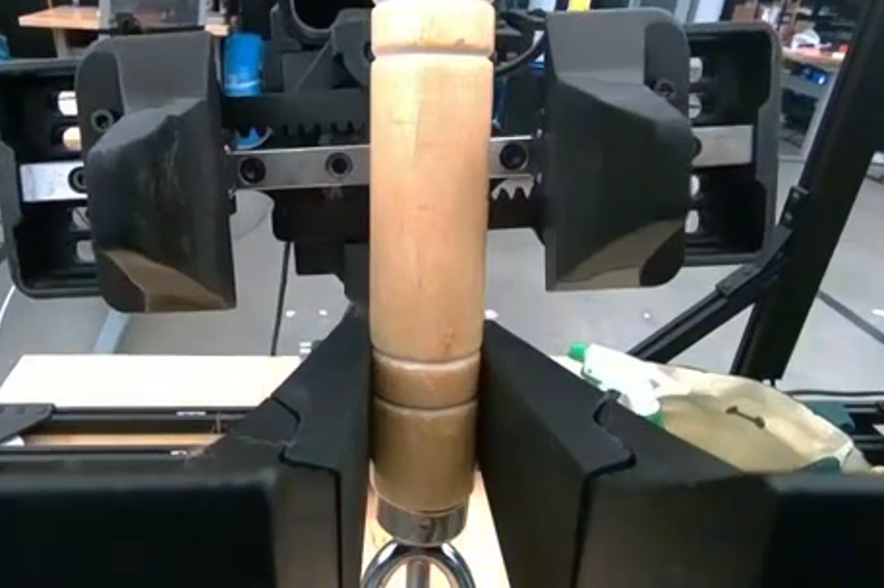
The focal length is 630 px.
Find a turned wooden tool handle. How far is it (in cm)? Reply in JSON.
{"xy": [432, 182], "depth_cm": 8.4}
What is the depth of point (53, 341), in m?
2.147
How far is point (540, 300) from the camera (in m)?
2.651
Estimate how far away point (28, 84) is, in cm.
14.4
